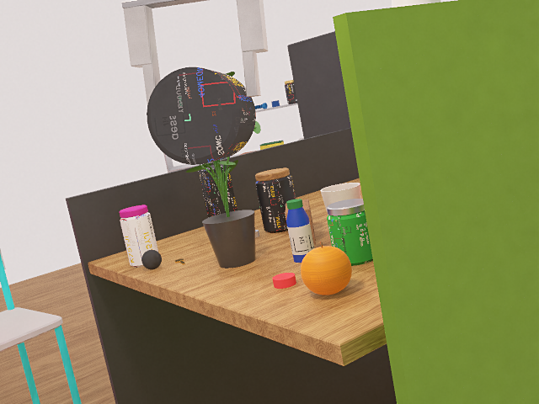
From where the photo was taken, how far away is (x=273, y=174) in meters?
1.464

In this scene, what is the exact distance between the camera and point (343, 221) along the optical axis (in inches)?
43.12

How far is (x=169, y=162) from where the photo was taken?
3264mm

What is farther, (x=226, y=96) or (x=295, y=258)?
(x=295, y=258)

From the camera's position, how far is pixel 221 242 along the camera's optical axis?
4.065ft

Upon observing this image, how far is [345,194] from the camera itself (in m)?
1.280

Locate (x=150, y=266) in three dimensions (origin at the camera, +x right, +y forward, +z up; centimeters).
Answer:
(-25.3, 134.6, -13.7)

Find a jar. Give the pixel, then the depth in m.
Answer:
[349, 230], 1.095 m

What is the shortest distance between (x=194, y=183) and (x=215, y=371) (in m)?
0.535

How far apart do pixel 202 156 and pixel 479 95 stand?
366 mm

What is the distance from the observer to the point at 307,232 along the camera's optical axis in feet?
3.906

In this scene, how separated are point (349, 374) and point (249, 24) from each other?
66.23 inches

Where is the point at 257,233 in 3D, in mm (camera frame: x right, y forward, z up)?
(-29, 1484, -74)

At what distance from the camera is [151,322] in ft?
5.471

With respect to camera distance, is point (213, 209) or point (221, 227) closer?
point (221, 227)

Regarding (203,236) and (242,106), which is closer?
(242,106)

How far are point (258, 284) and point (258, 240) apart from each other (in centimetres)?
34.3

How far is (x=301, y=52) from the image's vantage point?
2.480 metres
